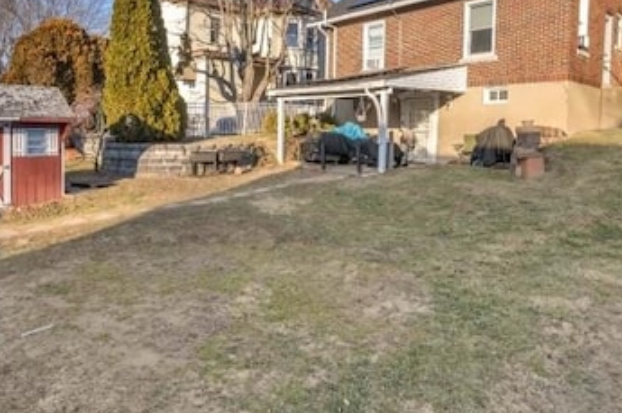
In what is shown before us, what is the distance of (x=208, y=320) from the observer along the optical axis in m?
5.07

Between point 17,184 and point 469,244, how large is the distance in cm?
1025

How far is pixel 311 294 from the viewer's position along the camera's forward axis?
19.0ft

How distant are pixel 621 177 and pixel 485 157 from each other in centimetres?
296

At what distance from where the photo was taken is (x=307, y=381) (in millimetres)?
4035

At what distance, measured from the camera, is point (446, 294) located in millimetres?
5841

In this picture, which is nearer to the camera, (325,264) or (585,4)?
(325,264)

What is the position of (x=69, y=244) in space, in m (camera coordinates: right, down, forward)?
(-3.91, 0.62, 7.97)

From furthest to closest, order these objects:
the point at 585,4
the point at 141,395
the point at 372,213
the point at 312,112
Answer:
the point at 312,112, the point at 585,4, the point at 372,213, the point at 141,395

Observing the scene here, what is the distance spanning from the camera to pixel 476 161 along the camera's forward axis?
43.7ft

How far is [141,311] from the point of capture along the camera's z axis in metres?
5.30

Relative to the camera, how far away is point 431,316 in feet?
17.3

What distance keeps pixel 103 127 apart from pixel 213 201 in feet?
36.8

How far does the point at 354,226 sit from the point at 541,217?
2901mm

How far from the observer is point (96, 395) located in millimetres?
3718

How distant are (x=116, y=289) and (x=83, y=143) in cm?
1706

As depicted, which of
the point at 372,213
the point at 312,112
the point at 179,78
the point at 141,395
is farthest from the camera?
the point at 179,78

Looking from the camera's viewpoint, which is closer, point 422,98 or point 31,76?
point 422,98

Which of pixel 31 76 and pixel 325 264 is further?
pixel 31 76

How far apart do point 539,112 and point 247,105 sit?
1124 cm

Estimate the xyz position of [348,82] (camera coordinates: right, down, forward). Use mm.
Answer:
(967, -3415, 14214)

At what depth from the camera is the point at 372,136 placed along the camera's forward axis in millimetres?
16649

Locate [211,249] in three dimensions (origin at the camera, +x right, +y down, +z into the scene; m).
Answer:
(-1.46, 0.61, 7.47)
